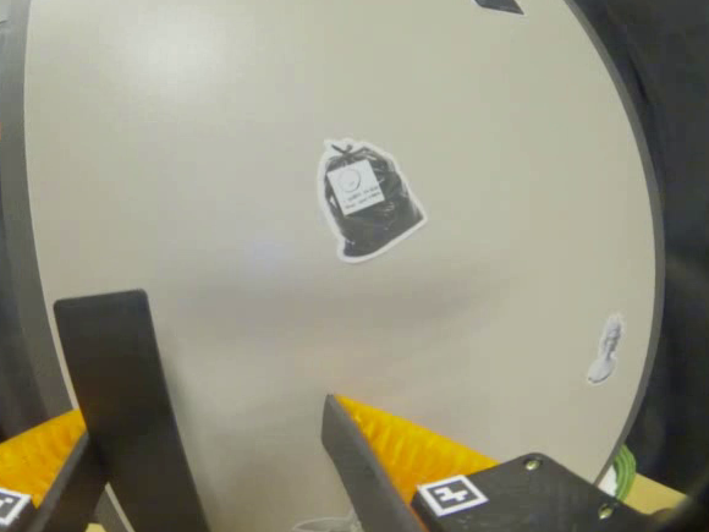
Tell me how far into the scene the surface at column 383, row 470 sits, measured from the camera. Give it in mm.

99 mm.

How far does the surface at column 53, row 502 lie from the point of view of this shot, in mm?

60 mm.

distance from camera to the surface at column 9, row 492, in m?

0.052 m.

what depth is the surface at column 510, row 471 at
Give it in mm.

89 mm.

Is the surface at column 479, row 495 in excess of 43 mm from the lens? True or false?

True.

